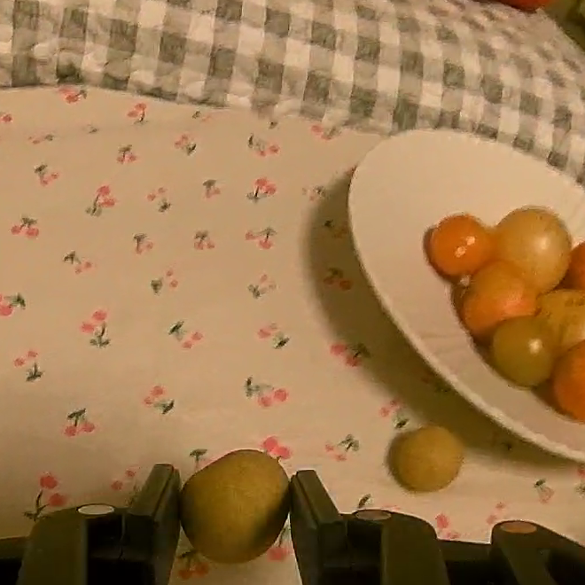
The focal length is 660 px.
**Moving the pale yellow fruit @ column 574, row 315 so it sits at the small greenish-yellow round fruit @ column 235, row 503: farther from the camera, or closer to the camera?**
Closer

**Is the small greenish-yellow round fruit @ column 235, row 503 narrow enough for the jaws at an opening of 0.012 meters? True or false?**
False

**Looking at the picture, is the pale yellow fruit @ column 574, row 315 down or up from the small greenish-yellow round fruit @ column 235, row 503? Just say which.**
Up

**Taking the cherry-print cloth @ column 9, row 303 as the reference, is the small greenish-yellow round fruit @ column 235, row 503 closer or farther from the camera's point of view?**
Closer

